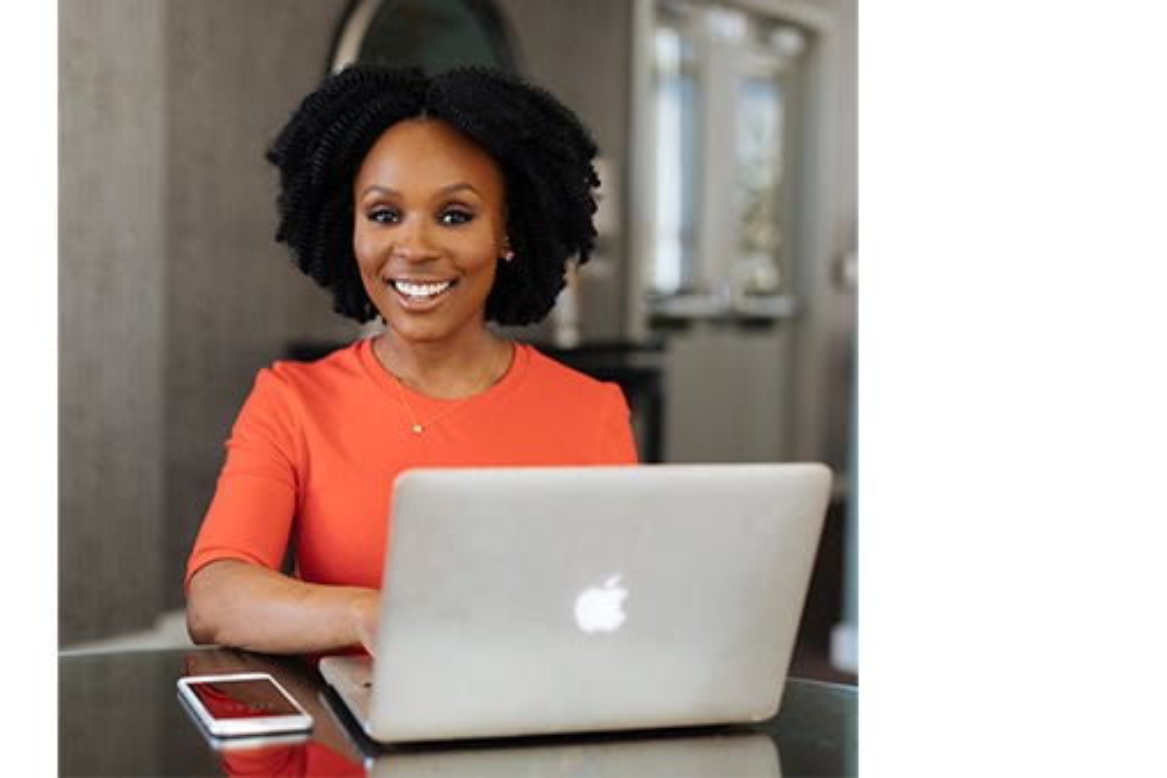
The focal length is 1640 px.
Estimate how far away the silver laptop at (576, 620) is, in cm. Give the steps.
Opposite edges: (319, 661), (792, 655)
True size parallel to the image plane ≈ 29.5 cm
Size in pixels = sqrt((792 - 319)^2 + (661 - 655)^2) = 473 px
Distance from the camera = focal length * true size / size in pixels = 1640 * 29.5 / 473 = 102.3 cm
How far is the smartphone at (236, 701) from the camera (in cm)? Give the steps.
Opposite edges: (177, 684), (313, 727)
True size parallel to the image plane ≈ 10.0 cm
Size in pixels = sqrt((313 - 177)^2 + (727 - 684)^2) = 143 px
Distance from the camera = focal length * true size / size in pixels = 1640 * 10.0 / 143 = 114.7 cm
